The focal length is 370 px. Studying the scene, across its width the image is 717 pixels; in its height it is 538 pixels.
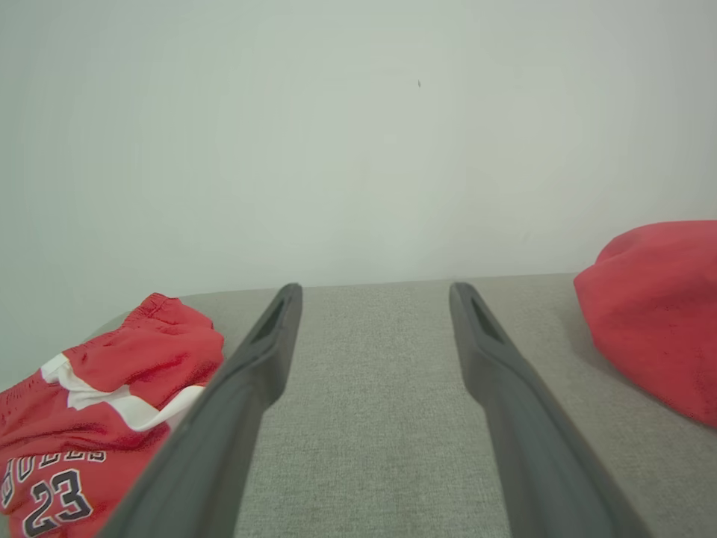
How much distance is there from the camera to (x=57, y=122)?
55.1cm

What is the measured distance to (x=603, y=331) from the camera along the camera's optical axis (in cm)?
27.2

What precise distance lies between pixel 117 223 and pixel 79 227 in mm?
68

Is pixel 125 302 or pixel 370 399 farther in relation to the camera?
pixel 125 302

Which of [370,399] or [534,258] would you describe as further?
[534,258]

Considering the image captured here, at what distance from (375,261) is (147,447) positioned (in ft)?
1.509

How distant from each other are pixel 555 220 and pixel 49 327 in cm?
95.5

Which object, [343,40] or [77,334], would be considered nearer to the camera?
[343,40]

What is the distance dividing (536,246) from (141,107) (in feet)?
2.223

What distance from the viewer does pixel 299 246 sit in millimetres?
626

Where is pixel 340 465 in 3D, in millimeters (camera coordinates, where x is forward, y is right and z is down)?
(225, -12, 128)

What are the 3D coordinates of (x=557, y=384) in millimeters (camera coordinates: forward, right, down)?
(269, 156, 91)

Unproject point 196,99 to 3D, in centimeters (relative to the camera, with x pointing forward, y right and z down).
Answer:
(54.7, -24.3, -25.3)

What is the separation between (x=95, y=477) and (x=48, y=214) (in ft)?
1.912

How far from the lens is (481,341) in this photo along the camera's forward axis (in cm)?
8.2

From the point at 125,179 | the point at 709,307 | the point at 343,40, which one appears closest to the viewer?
the point at 709,307

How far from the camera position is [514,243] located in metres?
0.622

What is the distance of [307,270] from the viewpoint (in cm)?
64.2

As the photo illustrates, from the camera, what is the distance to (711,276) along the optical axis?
233 millimetres

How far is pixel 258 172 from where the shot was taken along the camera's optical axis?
0.583m

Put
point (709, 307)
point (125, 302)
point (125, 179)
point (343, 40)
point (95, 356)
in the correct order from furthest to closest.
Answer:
point (125, 302) > point (125, 179) > point (343, 40) > point (95, 356) > point (709, 307)

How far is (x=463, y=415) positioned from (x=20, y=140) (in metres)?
0.745

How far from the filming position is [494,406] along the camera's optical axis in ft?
0.245
